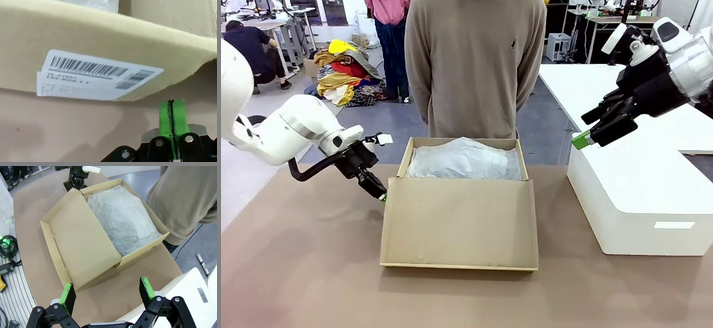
In this photo, of the spot at (3, 50) and the spot at (102, 76), the one closer to the camera is the spot at (3, 50).
Comparing the spot at (150, 24) and the barcode label @ (97, 72), the smaller distance from the camera belongs to the spot at (150, 24).
The spot at (131, 72) is at a depth of 0.09m.
